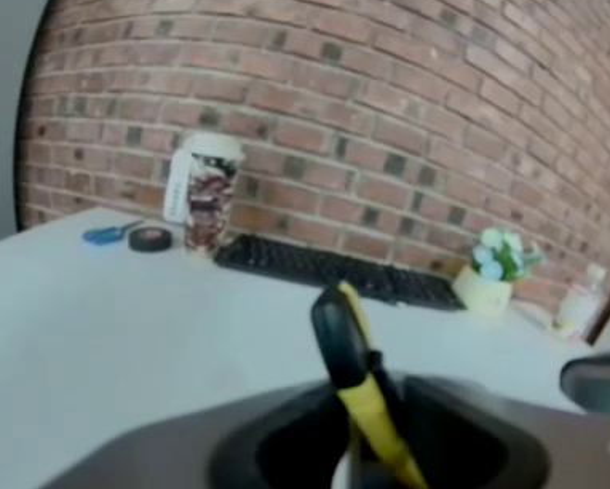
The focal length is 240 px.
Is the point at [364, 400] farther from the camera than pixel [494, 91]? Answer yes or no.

No.

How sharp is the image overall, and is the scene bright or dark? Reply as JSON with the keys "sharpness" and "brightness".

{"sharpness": "blurry", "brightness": "bright"}

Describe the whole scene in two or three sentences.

A white tabletop stands against a brick wall, seen through a wide-angle camera with a black and yellow gripper in the foreground. Along the back of the table are a small blue object, a round black item like a roll of tape, a patterned cup with a pale lid, a black keyboard and a pale pot of flowers. A whitish bottle-like object sits near the right edge.

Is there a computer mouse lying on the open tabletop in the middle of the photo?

No, there isn't.

